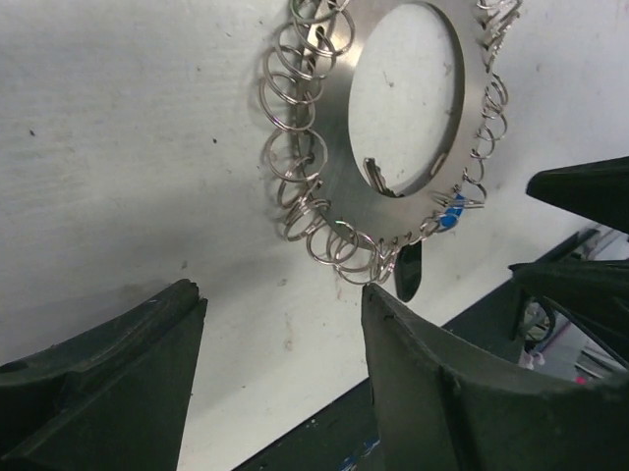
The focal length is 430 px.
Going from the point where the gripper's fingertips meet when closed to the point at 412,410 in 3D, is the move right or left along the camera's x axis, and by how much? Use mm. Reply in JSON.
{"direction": "right", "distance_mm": 31}

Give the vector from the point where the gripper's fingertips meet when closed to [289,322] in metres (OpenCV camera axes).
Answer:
(0.001, 0.022, 0.050)

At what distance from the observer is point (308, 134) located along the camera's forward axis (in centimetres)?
16.9

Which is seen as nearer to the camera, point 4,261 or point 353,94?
point 4,261

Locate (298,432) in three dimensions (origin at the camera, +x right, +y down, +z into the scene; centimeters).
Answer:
(-0.9, 11.0, 23.5)

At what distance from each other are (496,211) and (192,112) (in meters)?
0.252

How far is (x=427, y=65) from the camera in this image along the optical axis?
0.688 feet

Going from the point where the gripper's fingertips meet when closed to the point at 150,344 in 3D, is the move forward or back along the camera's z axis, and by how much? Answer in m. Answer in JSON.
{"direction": "back", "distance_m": 0.054}

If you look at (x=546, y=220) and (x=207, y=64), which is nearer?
(x=207, y=64)

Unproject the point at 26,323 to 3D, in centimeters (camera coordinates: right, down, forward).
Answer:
(-8.4, 2.6, 11.9)

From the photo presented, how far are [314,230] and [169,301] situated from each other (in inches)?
3.43

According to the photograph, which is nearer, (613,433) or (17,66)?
(613,433)

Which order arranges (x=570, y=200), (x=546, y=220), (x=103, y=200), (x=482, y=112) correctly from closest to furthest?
1. (x=103, y=200)
2. (x=570, y=200)
3. (x=482, y=112)
4. (x=546, y=220)

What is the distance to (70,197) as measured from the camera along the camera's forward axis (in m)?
0.117

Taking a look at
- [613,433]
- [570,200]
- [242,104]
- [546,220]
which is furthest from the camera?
[546,220]

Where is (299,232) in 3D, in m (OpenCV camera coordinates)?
(-0.007, -0.001, 0.184)

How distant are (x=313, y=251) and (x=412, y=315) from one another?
90 millimetres

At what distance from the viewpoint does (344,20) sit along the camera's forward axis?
0.165m

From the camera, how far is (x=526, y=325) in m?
0.441

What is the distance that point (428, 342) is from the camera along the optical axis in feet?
0.296

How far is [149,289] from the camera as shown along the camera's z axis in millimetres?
143

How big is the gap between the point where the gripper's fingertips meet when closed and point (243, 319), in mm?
38

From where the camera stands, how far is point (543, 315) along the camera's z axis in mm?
459

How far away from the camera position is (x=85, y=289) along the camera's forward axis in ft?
0.420

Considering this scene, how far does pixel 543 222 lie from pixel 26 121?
40.6 centimetres

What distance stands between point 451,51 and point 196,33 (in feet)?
0.472

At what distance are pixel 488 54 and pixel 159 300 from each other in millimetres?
222
